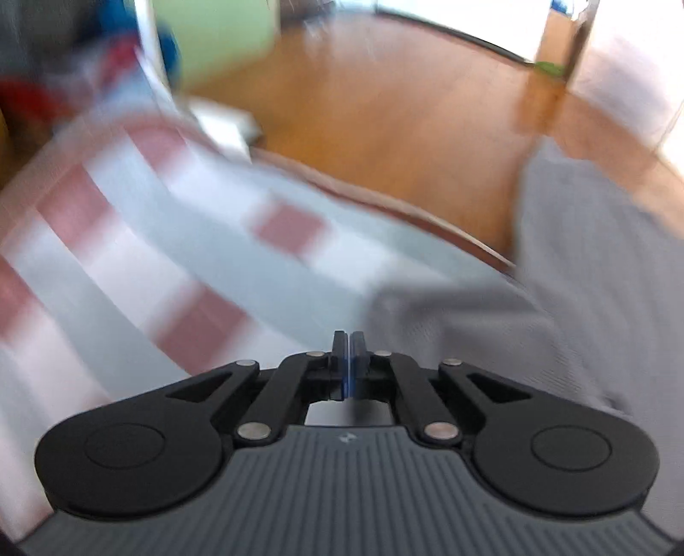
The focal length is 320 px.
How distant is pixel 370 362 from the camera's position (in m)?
0.113

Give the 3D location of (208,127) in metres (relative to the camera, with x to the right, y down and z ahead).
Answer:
(-0.179, -0.194, 0.364)

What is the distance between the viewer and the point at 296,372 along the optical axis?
9.4 centimetres

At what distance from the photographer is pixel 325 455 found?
0.176 feet

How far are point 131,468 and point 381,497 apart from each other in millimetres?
48

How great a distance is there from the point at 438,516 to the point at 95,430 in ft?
0.238

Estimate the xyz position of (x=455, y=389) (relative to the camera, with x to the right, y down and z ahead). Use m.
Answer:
(0.031, 0.032, 0.081)

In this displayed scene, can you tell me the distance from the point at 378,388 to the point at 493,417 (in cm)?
5.0

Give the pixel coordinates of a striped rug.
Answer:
(180,240)

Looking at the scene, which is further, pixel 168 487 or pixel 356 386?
pixel 356 386

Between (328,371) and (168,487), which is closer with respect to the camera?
(168,487)

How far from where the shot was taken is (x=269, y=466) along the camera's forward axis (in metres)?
0.049

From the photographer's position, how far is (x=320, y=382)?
101 millimetres

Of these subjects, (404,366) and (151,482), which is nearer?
(151,482)

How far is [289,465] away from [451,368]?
0.207 feet

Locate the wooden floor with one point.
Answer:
(406,124)

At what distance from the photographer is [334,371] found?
0.355ft

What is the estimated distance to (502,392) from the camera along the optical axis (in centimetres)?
7.7

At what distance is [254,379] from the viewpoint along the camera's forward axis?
0.300 feet
